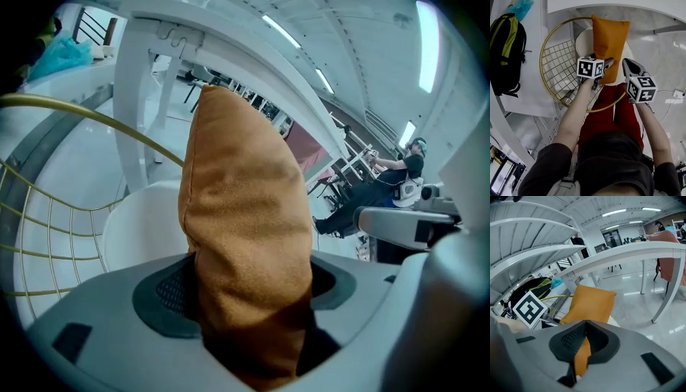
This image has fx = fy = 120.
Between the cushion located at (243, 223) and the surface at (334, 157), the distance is 24 inches.
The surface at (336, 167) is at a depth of 52 inches.
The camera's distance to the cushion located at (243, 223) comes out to 3 inches.
